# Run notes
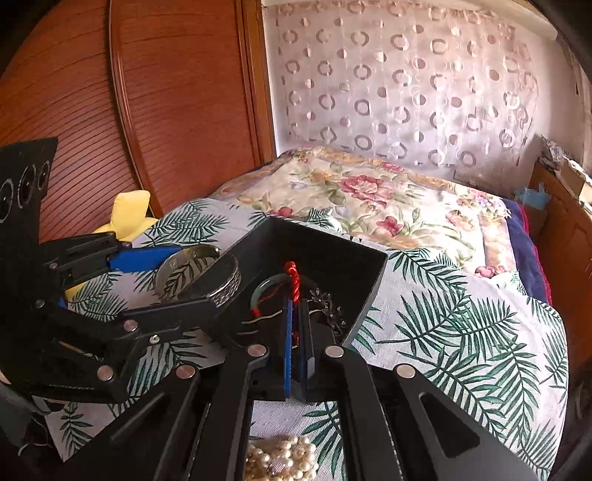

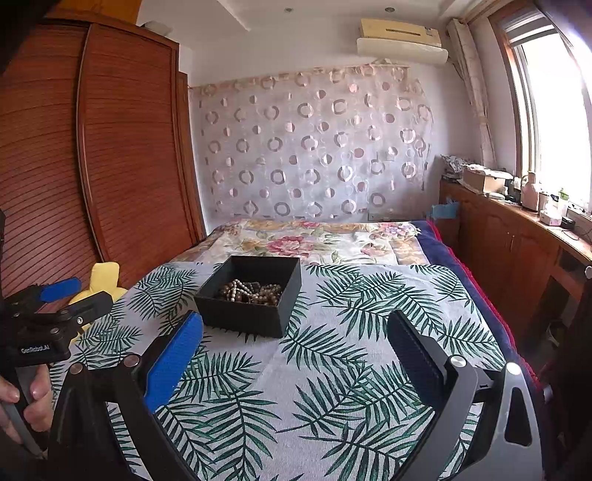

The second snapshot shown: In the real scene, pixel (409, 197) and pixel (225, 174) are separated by 1828 millimetres, point to point.
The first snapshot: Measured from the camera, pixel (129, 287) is 248 millimetres away.
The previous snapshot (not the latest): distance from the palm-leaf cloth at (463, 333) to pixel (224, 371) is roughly 216 millimetres
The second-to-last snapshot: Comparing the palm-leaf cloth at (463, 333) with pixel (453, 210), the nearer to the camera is the palm-leaf cloth at (463, 333).
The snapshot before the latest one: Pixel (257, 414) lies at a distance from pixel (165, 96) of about 1011 millimetres.
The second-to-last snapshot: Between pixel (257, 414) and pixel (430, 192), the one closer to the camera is pixel (257, 414).
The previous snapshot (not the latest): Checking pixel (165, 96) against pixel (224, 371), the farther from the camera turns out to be pixel (165, 96).
